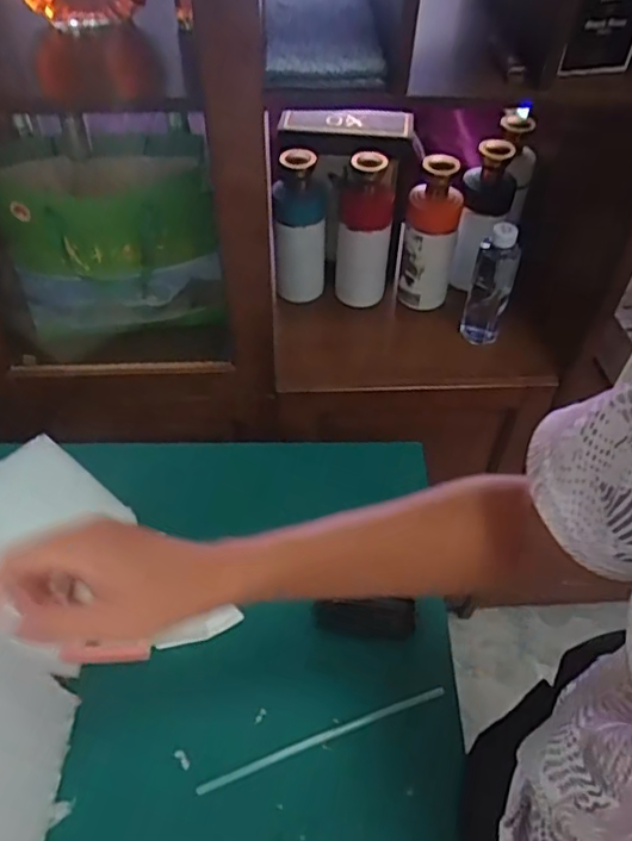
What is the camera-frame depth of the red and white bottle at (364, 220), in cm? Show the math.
Opposite edges: (370, 151), (360, 308)
Real span parallel to the image plane ≈ 23.2 cm
Span in pixels = sqrt((370 - 360)^2 + (308 - 151)^2) = 157 px
Focal length ≈ 670 px
Depth = focal length * real span / span in pixels = 670 * 23.2 / 157 = 99.0 cm
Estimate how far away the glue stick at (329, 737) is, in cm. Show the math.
Opposite edges: (195, 792), (443, 687)
Real span parallel to the image plane ≈ 27.9 cm
Span in pixels = sqrt((443 - 195)^2 + (792 - 687)^2) = 269 px
Depth = focal length * real span / span in pixels = 670 * 27.9 / 269 = 69.5 cm
